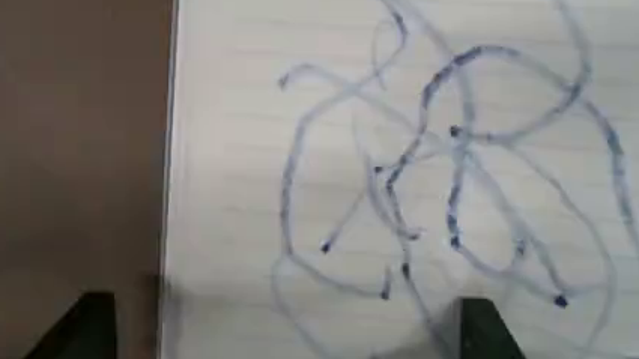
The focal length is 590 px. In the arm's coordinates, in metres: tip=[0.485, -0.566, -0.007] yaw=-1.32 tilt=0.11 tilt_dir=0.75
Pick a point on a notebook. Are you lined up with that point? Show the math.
Notebook: at (484, 62)
Going straight down, the gripper lands at: (290, 304)
Error right in the image ≈ 0.047 m
Error up in the image ≈ 0.064 m
Image right, in the arm's axes = (cos(yaw), sin(yaw)) = (cos(-1.32), sin(-1.32)) = (0.248, -0.969)
Image up, in the arm's axes = (-sin(yaw), cos(yaw)) = (0.969, 0.248)
Move = error right × image right + error up × image up = 0.047 × (0.248, -0.969) + 0.064 × (0.969, 0.248) = (0.074, -0.030) m
Target = tip + move = (0.485, -0.566) + (0.074, -0.030) = (0.559, -0.596) m
Length of the move = √(0.074² + (-0.030)²) = 0.080 m
Lined up (within 0.02 m)? 0.080 ≥ 0.02, so no
